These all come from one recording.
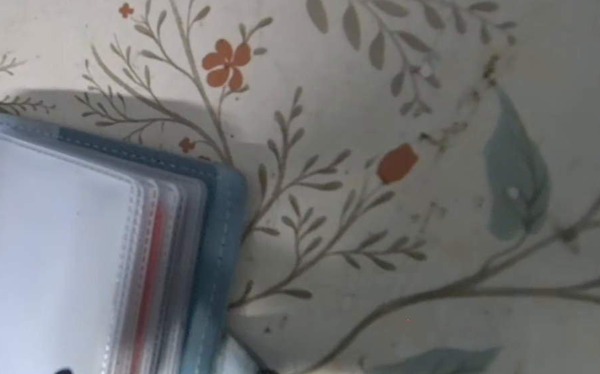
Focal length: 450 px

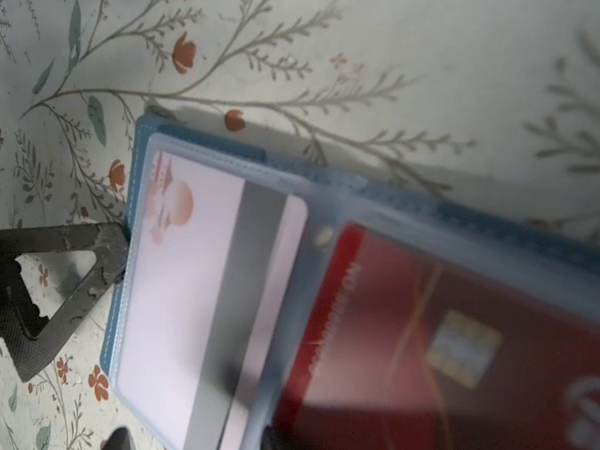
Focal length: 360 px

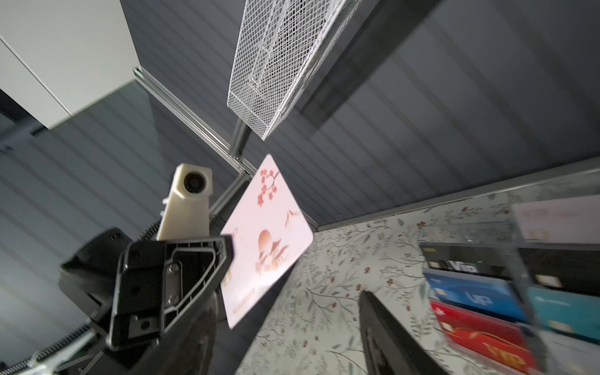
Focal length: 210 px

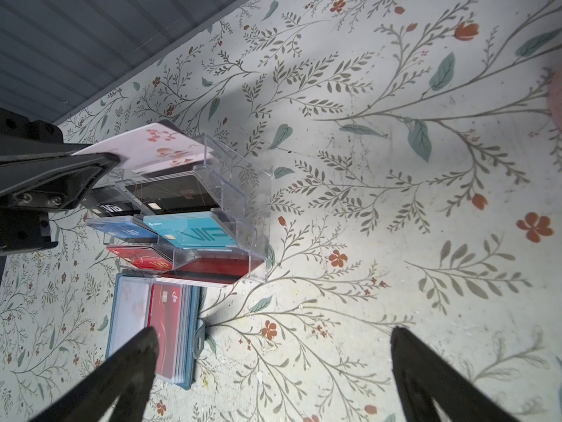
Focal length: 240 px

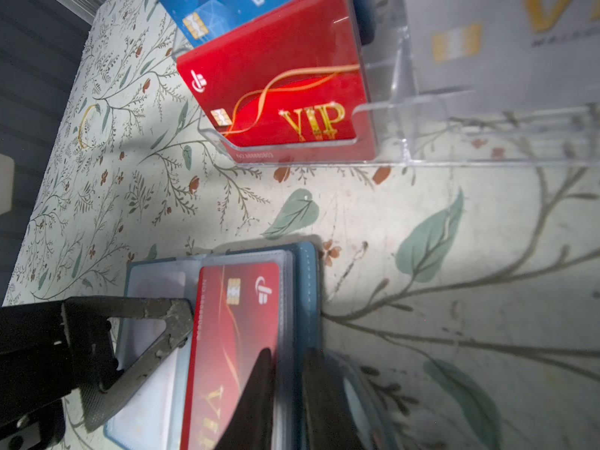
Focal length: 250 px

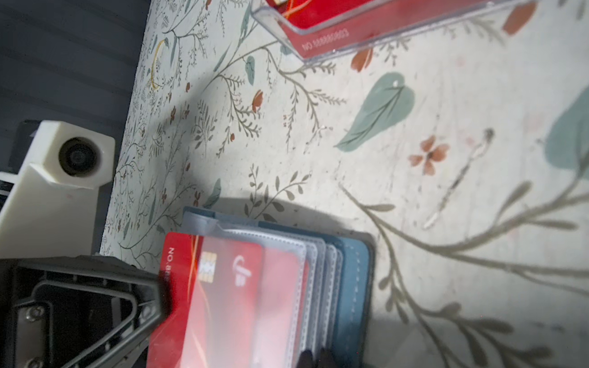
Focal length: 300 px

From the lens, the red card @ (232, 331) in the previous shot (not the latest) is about 4 in away.
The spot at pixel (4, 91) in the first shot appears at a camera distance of 5 in.
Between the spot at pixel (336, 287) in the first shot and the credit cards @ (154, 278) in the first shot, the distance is 2 in.
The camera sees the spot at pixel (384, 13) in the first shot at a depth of 5 in.
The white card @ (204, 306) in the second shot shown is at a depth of 4 in.
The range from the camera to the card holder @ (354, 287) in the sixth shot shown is 4 in.
